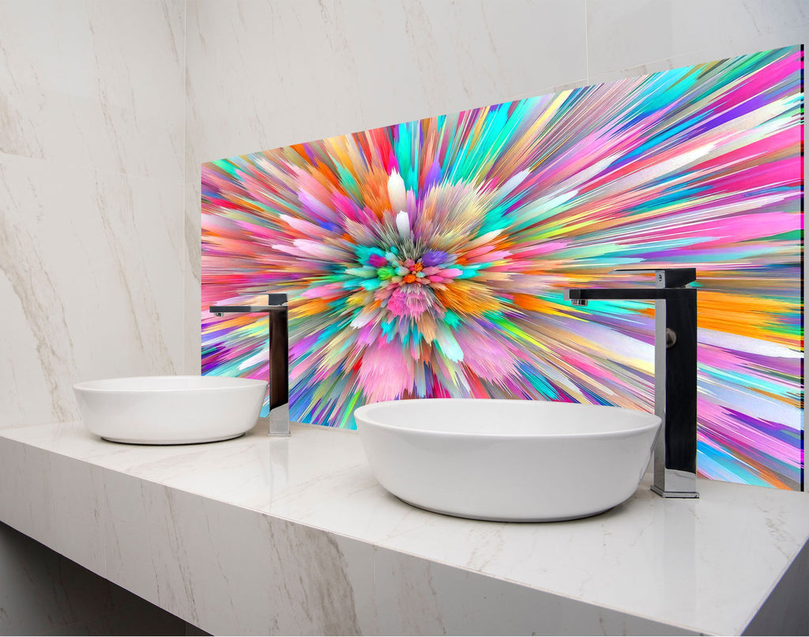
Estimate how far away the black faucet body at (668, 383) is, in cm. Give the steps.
Edge pixels: (664, 267), (665, 497)
Physical size: about 36.1 cm
Size in pixels = sqrt((665 - 664)^2 + (497 - 267)^2) = 230 px
Focal length: about 610 px
Distance from the camera = focal length * physical size / size in pixels = 610 * 36.1 / 230 = 95.7 cm
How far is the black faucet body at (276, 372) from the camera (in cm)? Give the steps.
Edge pixels: (269, 293), (273, 436)
Physical size: about 34.2 cm
Size in pixels = sqrt((273 - 269)^2 + (436 - 293)^2) = 143 px
Distance from the camera = focal length * physical size / size in pixels = 610 * 34.2 / 143 = 145.9 cm
